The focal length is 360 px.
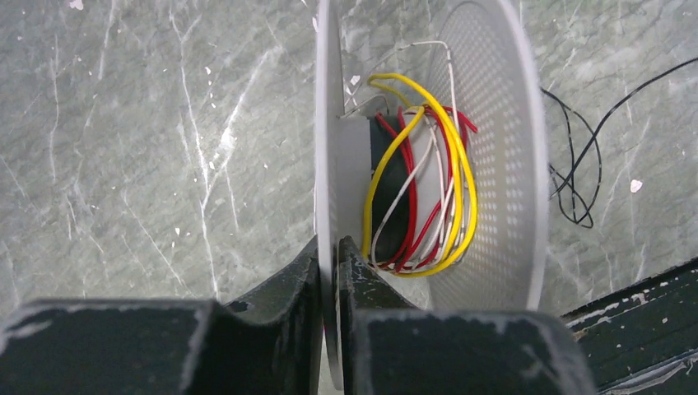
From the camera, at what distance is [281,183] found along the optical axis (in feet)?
1.013

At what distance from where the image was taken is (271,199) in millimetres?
310

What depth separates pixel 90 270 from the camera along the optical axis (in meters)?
0.328

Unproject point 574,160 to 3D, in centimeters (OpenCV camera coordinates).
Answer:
(18.5, -3.2, 28.8)

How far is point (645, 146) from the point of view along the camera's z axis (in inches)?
11.13

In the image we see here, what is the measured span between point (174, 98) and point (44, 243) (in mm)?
187

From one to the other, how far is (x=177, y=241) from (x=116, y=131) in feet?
0.374

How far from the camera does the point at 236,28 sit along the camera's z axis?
30.5cm

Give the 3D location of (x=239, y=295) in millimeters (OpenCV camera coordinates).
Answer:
(-98, 85, 317)

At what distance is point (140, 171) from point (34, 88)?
0.416 ft

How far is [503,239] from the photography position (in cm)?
12.9

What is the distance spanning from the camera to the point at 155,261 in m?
0.322

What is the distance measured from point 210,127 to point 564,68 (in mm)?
300

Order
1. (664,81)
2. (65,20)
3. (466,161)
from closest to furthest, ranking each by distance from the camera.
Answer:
1. (466,161)
2. (664,81)
3. (65,20)

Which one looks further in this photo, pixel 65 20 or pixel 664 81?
pixel 65 20

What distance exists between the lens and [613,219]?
288 millimetres

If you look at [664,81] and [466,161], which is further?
[664,81]
